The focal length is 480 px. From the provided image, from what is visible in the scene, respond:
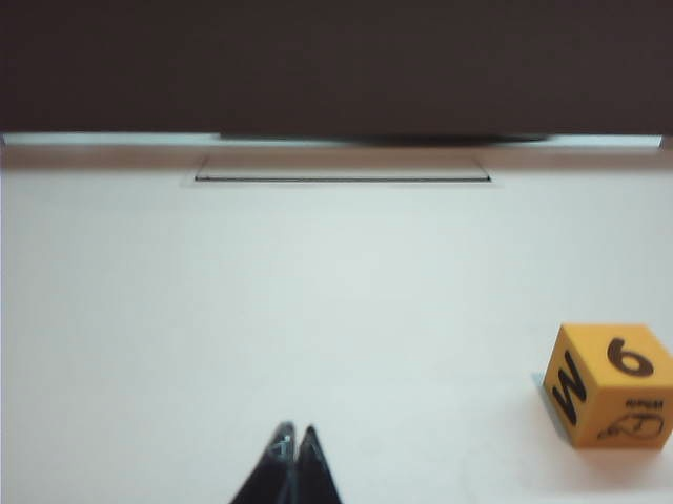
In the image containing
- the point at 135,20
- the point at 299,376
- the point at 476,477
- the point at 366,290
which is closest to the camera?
the point at 476,477

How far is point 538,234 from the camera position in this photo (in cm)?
49.2

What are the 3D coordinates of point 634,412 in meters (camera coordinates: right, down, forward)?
(0.156, 0.086, 0.259)

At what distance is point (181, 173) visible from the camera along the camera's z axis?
62.2 centimetres

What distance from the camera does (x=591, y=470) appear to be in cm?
25.8

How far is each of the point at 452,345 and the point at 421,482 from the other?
0.370 ft

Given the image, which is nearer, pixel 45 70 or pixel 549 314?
pixel 549 314

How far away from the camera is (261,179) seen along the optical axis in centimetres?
61.1

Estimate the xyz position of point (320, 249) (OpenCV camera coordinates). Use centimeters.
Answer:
(-2.4, -0.4, 46.0)

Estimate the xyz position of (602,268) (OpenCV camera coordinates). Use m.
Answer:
(0.233, 0.014, 0.436)

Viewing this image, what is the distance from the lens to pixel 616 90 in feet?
2.232

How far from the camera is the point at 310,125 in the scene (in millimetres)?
693

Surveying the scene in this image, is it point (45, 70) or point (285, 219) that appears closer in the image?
point (285, 219)

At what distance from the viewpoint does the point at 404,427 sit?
0.280 meters

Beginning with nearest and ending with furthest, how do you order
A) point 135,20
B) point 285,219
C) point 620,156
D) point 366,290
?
point 366,290, point 285,219, point 135,20, point 620,156

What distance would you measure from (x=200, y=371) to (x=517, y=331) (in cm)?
23.0

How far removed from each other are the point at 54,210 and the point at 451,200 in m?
0.446

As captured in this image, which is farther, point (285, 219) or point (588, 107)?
point (588, 107)

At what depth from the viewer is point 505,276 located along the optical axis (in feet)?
1.384

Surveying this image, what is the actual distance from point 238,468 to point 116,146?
0.602 meters

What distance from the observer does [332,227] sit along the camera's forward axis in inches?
19.69

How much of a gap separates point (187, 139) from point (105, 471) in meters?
0.586

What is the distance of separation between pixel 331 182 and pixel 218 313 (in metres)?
0.285
